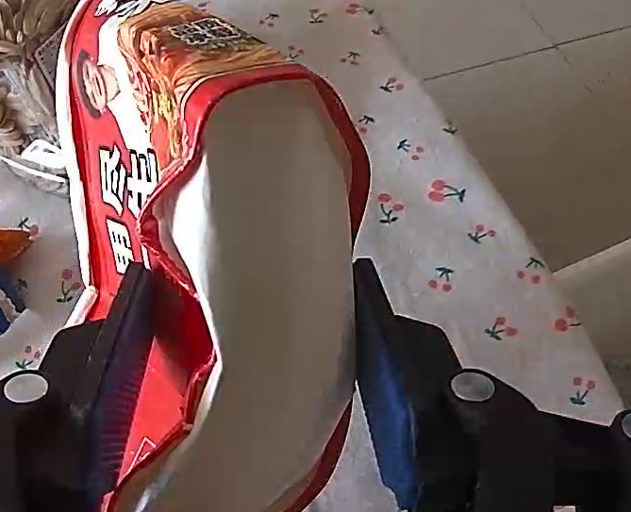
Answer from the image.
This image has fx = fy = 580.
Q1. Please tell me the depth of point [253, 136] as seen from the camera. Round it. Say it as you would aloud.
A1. Four inches

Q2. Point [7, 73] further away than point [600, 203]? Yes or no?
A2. No

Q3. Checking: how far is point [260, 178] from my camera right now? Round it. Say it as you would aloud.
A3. Four inches

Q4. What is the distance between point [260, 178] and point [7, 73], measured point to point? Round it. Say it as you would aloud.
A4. Eight inches

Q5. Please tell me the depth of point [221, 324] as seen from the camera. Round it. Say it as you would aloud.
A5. Four inches

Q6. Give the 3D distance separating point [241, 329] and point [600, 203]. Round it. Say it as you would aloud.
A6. Twenty-four inches

